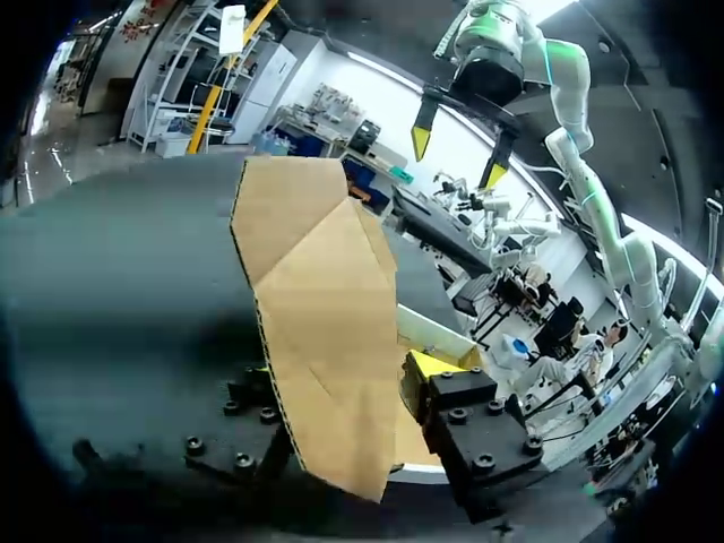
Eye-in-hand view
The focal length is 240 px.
camera range gap point x=356, y=195 over point x=527, y=97: 2.1 meters
point x=203, y=266 depth (from camera): 0.2 meters
point x=481, y=261 range from camera: 1.4 meters
point x=402, y=105 → point x=203, y=266 length: 5.0 meters
point x=481, y=261 ↔ point x=206, y=329 distance: 1.5 meters
point x=543, y=329 distance to camera: 2.4 meters
